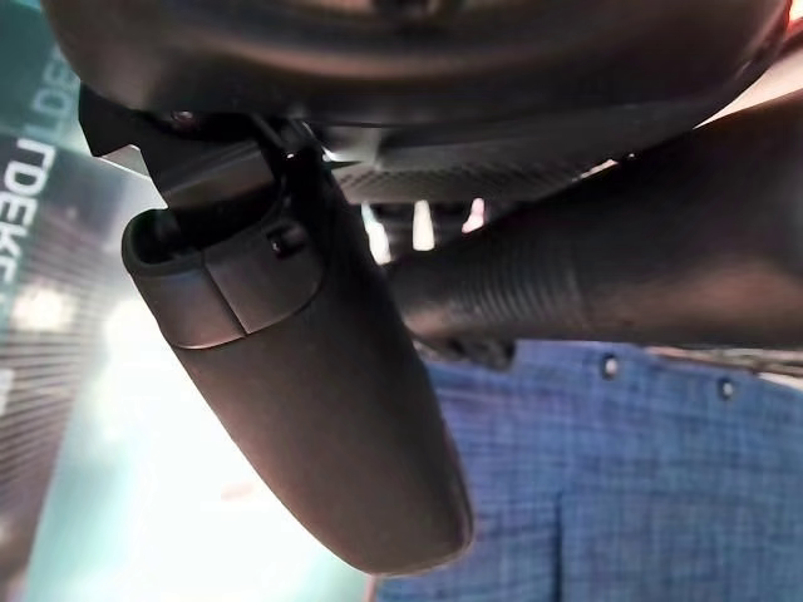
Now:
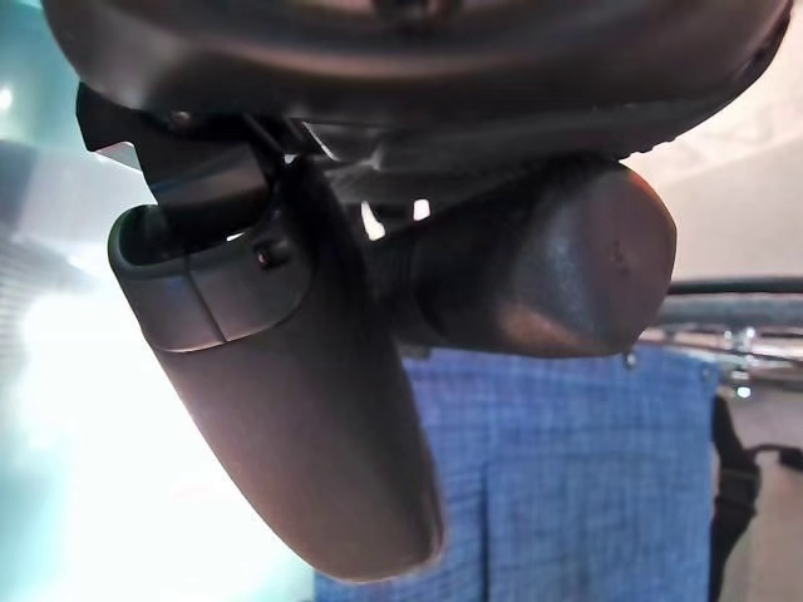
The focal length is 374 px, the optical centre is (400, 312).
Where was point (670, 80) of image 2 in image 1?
on the gripper
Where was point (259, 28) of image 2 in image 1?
on the gripper
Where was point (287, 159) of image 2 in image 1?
on the gripper
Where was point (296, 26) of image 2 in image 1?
on the gripper
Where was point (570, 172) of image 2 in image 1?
moved
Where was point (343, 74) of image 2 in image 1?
on the gripper
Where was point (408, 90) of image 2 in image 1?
on the gripper
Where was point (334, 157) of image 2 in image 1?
on the gripper
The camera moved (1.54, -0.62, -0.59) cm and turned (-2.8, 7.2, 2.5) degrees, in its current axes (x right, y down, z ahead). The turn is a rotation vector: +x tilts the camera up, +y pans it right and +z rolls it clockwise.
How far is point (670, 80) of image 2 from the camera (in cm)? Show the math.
Match in image 1: it moves with the camera, so can't triangulate
Depth by eye ≈ 4.8 cm
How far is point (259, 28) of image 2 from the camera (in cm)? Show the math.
Match in image 1: it moves with the camera, so can't triangulate
Depth by eye ≈ 3.9 cm
